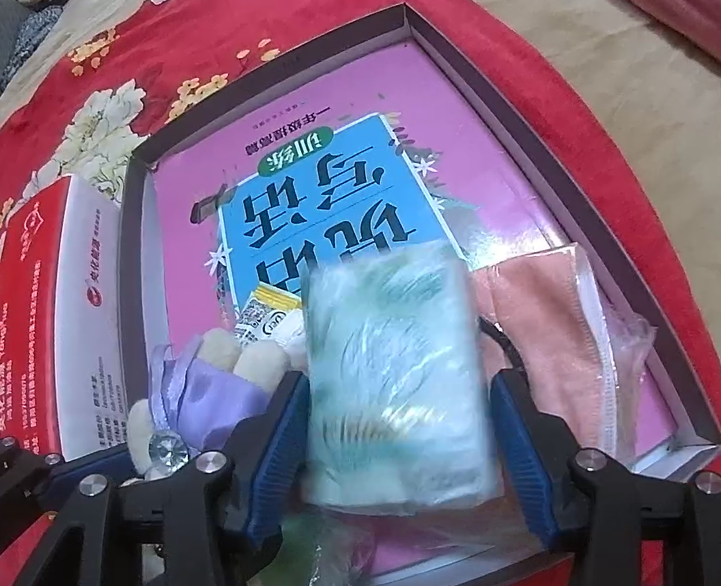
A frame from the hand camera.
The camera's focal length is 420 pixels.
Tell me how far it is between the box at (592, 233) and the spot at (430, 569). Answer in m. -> Best guess: 0.150 m.
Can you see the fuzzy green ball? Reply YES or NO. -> NO
